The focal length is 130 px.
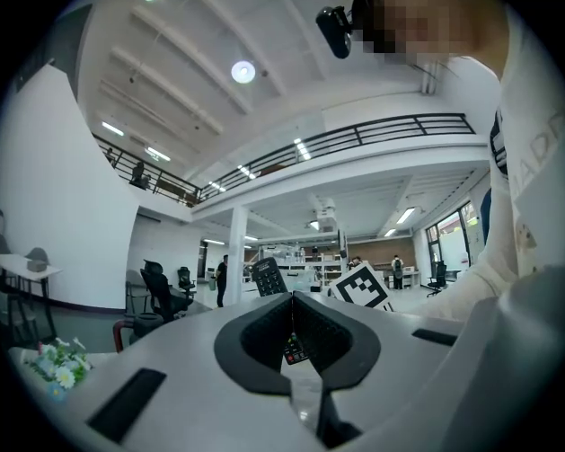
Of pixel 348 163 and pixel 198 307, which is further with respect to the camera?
pixel 198 307

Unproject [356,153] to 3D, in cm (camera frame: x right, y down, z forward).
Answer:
(122.7, -122.7, 193.5)

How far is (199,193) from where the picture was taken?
457.9cm

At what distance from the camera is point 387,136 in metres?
2.037

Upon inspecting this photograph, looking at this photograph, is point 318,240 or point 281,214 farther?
point 281,214

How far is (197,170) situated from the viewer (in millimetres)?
5247

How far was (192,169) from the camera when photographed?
550.2cm

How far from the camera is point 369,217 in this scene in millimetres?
4029

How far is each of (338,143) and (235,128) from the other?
162.37 inches

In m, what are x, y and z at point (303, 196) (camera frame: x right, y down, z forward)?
(0.403, -0.582, 2.592)

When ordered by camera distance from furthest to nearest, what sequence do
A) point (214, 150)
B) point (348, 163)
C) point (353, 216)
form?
point (214, 150) → point (353, 216) → point (348, 163)

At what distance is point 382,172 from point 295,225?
3.585 meters

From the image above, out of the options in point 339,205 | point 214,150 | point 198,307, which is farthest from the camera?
point 214,150

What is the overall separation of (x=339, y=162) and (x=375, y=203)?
1937mm

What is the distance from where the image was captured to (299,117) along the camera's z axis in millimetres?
3319

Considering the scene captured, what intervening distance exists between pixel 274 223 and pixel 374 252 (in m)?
5.247

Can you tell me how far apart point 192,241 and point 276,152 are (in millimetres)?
4520

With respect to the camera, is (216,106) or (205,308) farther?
(216,106)

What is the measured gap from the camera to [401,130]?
1.887 meters

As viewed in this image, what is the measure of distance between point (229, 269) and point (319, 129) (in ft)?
16.588

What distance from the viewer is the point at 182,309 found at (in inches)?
61.13

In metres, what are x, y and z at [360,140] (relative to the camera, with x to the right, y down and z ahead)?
(1.488, -1.648, 2.119)

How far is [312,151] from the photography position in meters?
3.027
